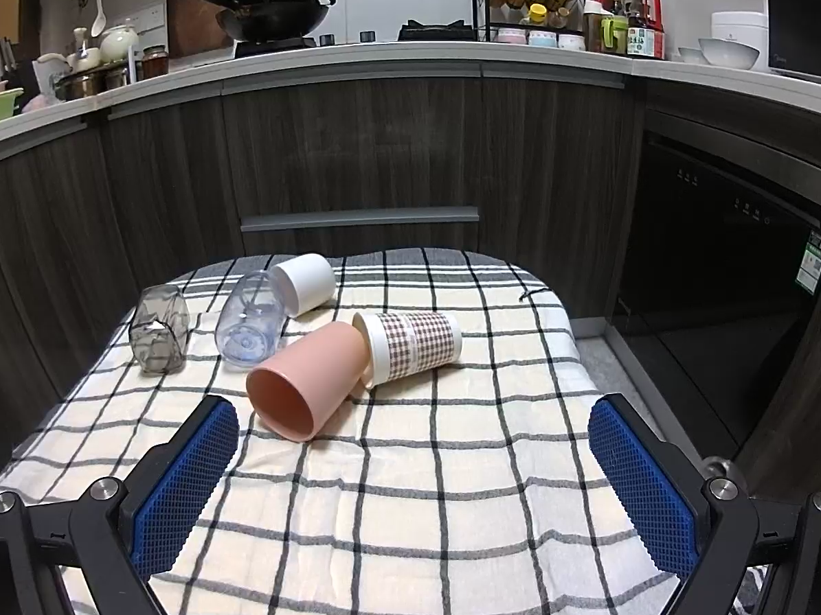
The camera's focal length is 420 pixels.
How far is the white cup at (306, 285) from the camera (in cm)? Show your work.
True size ≈ 6.6 cm
Edge pixels: (294, 257), (316, 308)
Size in the image = √((316 - 294)² + (308 - 257)²) = 56 px
Depth = focal length · true size / size in the image = 420 · 6.6 / 56 = 49.5 cm
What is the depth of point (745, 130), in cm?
52.5
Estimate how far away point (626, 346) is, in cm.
104.1
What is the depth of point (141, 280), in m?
1.04
